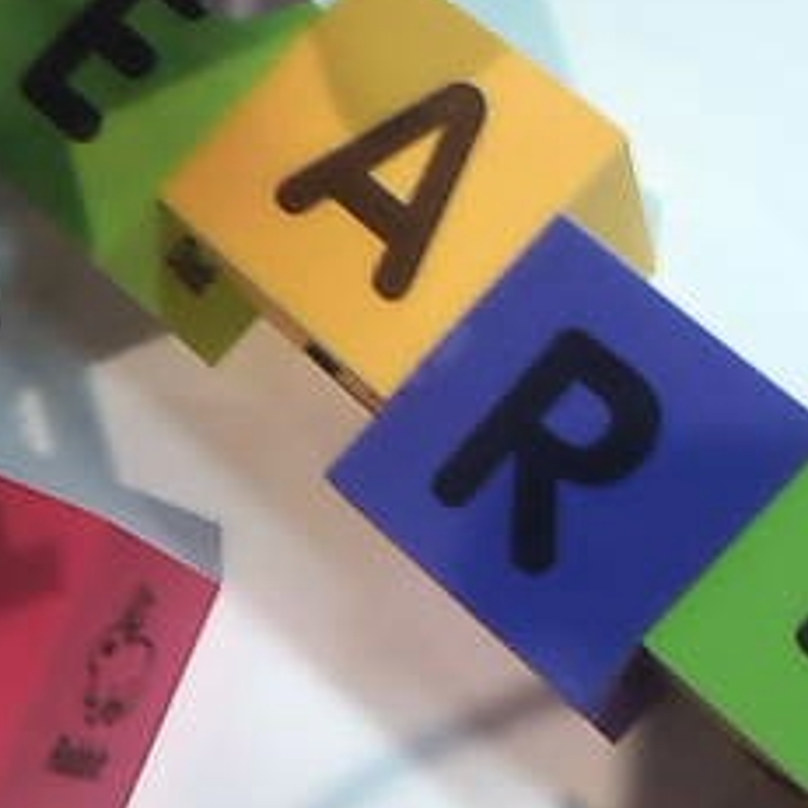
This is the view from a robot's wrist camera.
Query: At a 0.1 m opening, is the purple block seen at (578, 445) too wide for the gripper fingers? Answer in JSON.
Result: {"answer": false}
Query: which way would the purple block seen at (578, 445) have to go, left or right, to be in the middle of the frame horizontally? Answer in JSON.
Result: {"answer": "left"}
